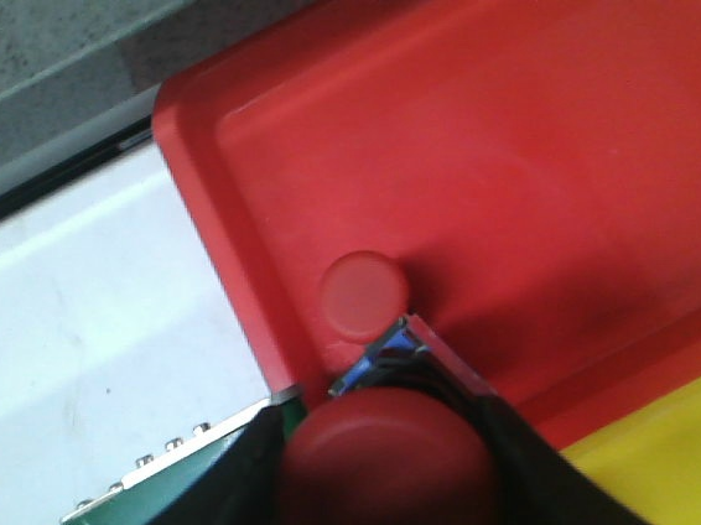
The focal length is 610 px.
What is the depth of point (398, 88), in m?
0.339
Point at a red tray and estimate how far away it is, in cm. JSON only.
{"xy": [577, 162], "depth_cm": 32.2}
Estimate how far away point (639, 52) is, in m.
0.327
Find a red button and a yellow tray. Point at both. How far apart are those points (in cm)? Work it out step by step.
Red button: at (390, 489), depth ≈ 8.6 cm
Yellow tray: at (695, 471), depth ≈ 29.4 cm
Offset in the image plane ≈ 16.3 cm
Depth offset = 29.4 - 8.6 = 20.8 cm
Straight-line distance = √(offset in the image plane² + depth offset²) = √(16.3² + 20.8²) = 26.4 cm
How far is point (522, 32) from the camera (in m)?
0.336
